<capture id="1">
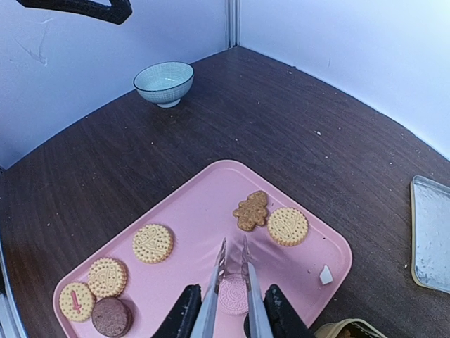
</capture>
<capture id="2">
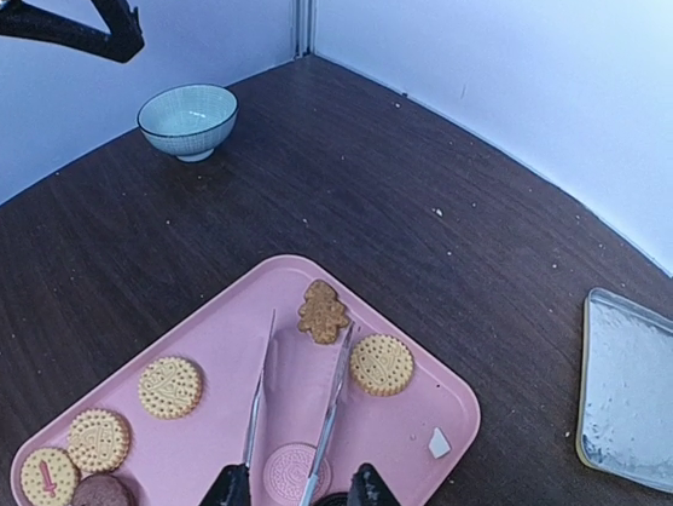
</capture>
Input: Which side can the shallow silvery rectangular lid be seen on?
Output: right
